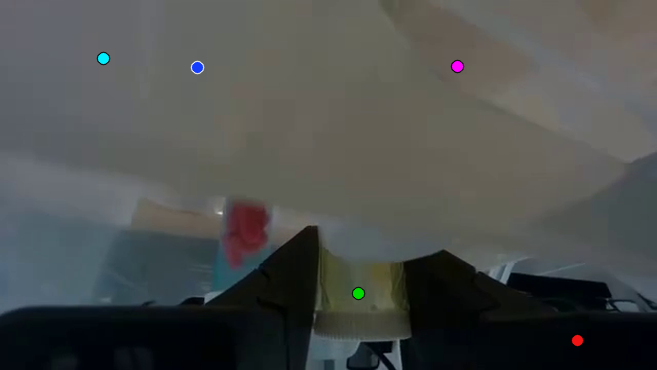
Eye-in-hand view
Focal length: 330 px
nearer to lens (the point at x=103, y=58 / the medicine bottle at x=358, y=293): the medicine bottle at x=358, y=293
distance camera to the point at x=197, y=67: 11.3 cm
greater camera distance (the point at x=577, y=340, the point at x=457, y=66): the point at x=457, y=66
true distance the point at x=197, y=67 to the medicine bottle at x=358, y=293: 9.0 cm
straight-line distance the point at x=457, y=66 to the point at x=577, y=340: 10.0 cm
